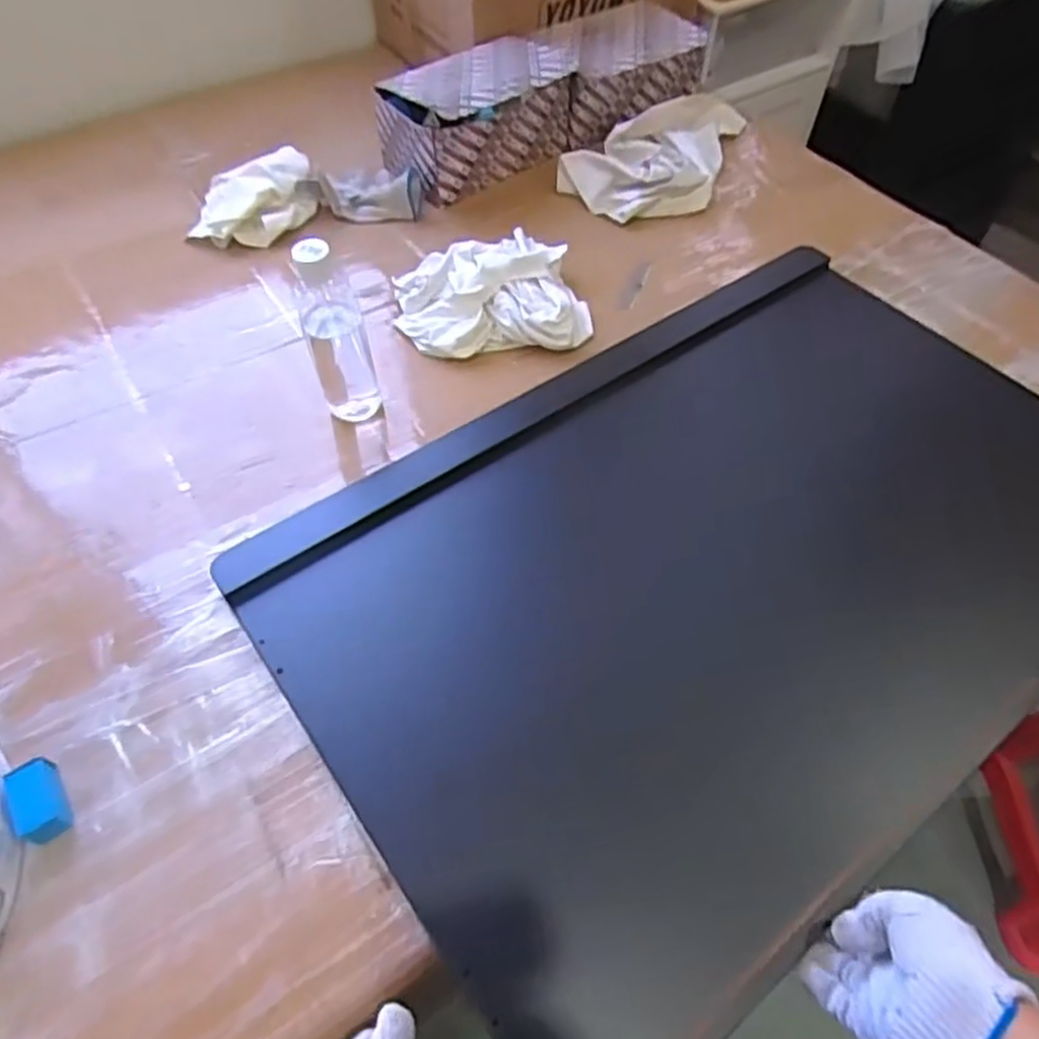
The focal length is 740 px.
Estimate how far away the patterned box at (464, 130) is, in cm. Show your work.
Edges: (378, 132), (577, 61)
Actual span ≈ 29.3 cm
Apparent span = √((577 - 378)² + (132 - 61)²) = 211 px
Distance = focal length · actual span / apparent span = 740 · 29.3 / 211 = 102.8 cm
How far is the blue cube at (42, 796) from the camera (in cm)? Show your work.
Edges: (23, 764), (48, 842)
Actual span ≈ 5.8 cm
Apparent span = √((48 - 23)² + (842 - 764)²) = 82 px
Distance = focal length · actual span / apparent span = 740 · 5.8 / 82 = 52.3 cm
